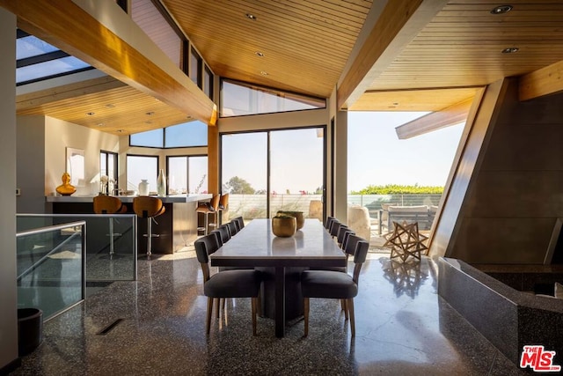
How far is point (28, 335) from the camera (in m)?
2.529
